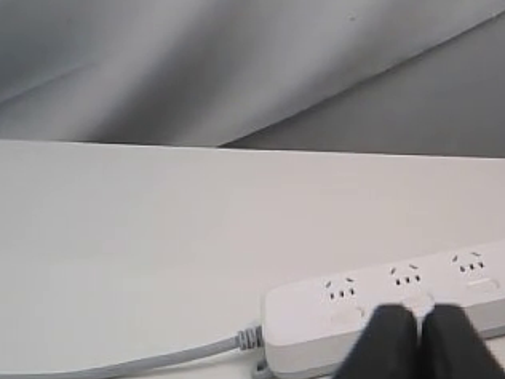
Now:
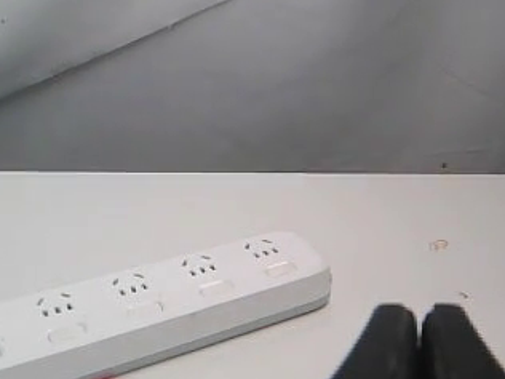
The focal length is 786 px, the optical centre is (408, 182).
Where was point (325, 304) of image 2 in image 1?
out of view
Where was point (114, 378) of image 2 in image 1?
hidden
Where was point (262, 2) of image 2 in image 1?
out of view
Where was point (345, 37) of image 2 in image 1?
out of view
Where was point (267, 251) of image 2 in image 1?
out of view
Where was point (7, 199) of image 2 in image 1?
[356, 177]
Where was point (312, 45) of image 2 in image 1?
out of view
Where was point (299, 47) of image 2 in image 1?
out of view
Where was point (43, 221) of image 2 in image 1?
[387, 199]
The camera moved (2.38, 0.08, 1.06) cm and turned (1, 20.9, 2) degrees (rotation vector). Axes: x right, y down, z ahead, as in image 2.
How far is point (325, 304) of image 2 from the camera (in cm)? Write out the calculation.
Same point in image 1: out of view, so can't triangulate
Estimated depth ≈ 50.1 cm
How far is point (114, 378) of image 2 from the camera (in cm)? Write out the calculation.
Same point in image 1: hidden, so can't triangulate
Estimated depth ≈ 43.3 cm
